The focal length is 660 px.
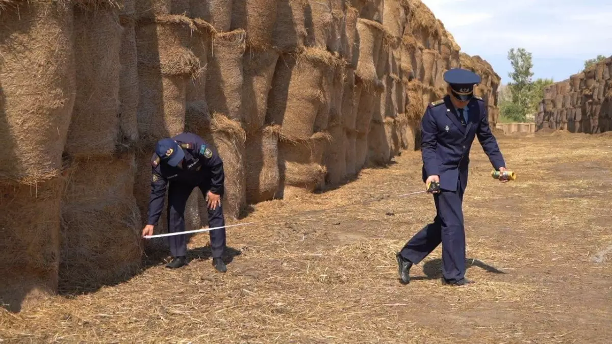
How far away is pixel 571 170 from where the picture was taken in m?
15.2

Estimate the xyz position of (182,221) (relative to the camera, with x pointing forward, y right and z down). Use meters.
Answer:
(6.66, -1.25, 0.51)

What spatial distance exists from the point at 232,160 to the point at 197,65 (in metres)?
1.46

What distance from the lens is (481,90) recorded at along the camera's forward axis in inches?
1441

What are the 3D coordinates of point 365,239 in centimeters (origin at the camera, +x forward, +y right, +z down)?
(784, 71, 80)

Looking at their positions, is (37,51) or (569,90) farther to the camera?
(569,90)

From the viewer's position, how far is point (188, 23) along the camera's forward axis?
7.29 metres

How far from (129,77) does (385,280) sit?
3.10 meters

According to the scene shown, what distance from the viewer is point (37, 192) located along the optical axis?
4965 millimetres

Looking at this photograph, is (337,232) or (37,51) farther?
(337,232)

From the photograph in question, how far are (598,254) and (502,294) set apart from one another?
2.06m

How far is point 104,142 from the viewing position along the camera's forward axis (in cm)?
570

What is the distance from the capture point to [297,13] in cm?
1030

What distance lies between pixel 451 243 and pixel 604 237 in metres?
3.10

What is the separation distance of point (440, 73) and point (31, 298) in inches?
836

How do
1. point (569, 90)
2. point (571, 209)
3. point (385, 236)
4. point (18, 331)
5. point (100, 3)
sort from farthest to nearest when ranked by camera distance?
1. point (569, 90)
2. point (571, 209)
3. point (385, 236)
4. point (100, 3)
5. point (18, 331)

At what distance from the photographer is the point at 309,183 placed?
439 inches

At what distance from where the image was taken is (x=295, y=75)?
34.8 ft

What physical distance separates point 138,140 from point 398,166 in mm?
11554

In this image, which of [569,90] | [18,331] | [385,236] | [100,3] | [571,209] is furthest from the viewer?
[569,90]

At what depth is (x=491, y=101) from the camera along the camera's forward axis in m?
41.2

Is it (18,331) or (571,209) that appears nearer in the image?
(18,331)

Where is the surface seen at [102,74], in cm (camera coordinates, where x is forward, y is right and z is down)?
(561, -173, -83)
